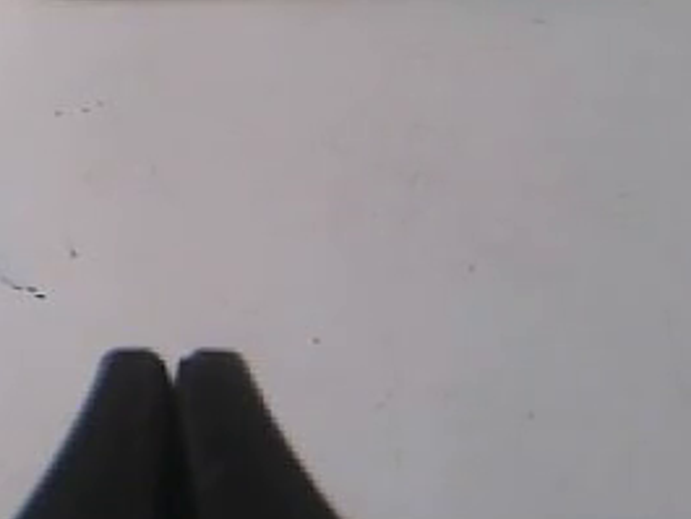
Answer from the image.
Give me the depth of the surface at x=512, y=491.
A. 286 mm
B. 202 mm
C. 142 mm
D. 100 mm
A. 286 mm
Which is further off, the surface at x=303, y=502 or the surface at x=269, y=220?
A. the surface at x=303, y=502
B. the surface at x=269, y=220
B. the surface at x=269, y=220
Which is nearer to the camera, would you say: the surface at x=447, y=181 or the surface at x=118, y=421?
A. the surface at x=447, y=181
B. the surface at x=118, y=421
B. the surface at x=118, y=421
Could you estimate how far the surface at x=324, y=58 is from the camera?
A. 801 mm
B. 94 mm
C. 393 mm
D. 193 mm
C. 393 mm
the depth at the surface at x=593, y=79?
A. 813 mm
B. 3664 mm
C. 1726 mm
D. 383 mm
D. 383 mm
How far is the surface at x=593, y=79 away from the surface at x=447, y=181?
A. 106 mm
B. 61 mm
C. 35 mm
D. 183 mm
B. 61 mm
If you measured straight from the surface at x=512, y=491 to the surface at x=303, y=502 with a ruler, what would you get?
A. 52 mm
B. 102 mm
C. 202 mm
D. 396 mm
C. 202 mm
